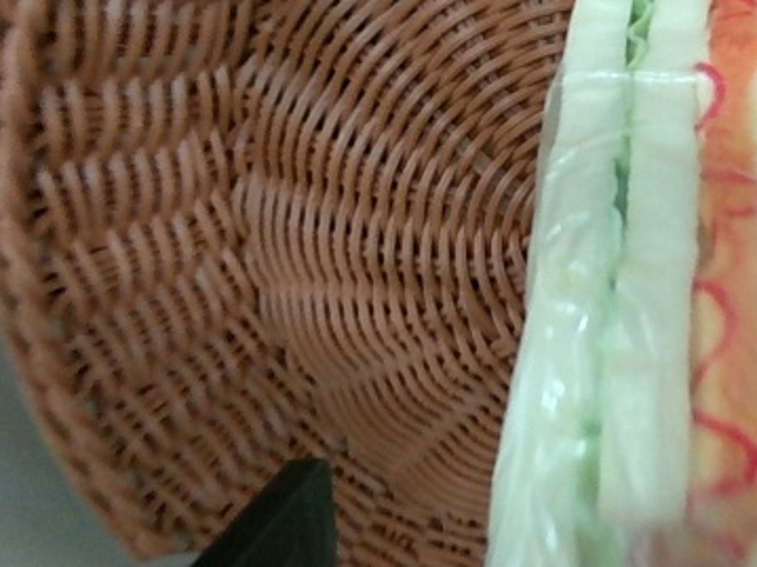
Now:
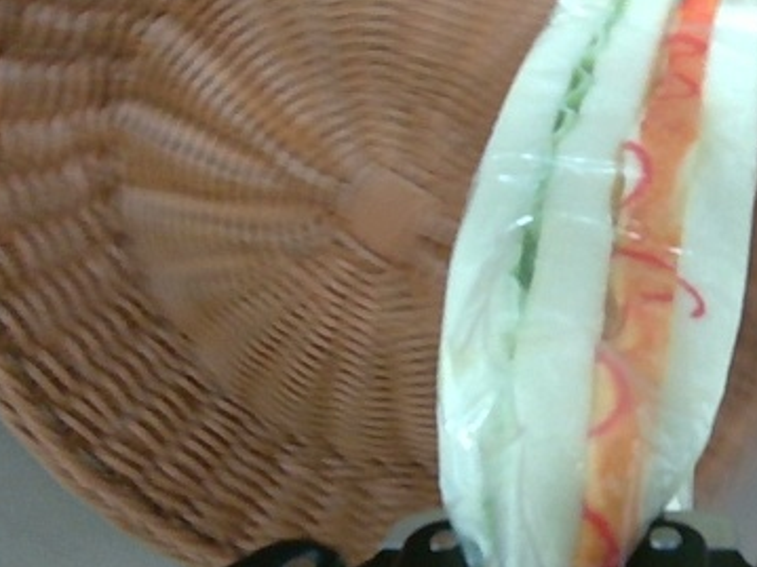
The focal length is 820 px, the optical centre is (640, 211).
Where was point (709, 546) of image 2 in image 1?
on the gripper
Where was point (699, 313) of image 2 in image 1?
moved
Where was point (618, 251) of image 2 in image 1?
moved
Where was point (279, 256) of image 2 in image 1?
[450, 289]
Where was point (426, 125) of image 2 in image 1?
hidden
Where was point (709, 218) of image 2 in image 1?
moved
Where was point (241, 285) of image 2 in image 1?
[393, 322]
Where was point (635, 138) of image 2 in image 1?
moved
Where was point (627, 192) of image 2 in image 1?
moved
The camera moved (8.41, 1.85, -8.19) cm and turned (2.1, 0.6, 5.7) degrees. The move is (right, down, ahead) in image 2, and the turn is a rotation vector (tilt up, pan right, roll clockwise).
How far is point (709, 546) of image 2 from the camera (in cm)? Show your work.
Same point in image 1: it moves with the camera, so can't triangulate
Depth ≈ 11.7 cm
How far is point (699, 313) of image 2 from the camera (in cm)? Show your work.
Same point in image 1: it moved, so can't triangulate
Depth ≈ 12.6 cm
